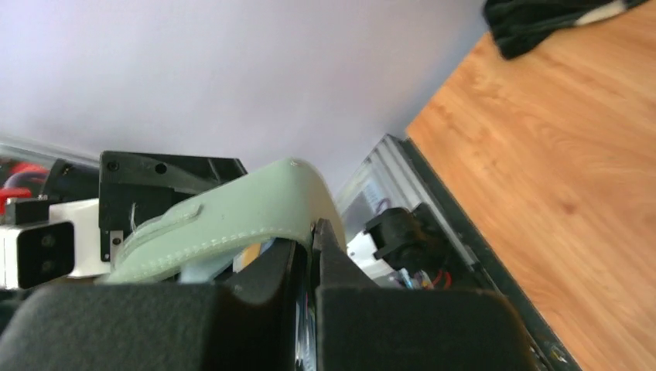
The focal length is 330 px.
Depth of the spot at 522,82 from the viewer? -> It's 52.0 cm away.
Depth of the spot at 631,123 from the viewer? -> It's 39.6 cm away.
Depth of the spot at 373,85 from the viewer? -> It's 68.0 cm away.
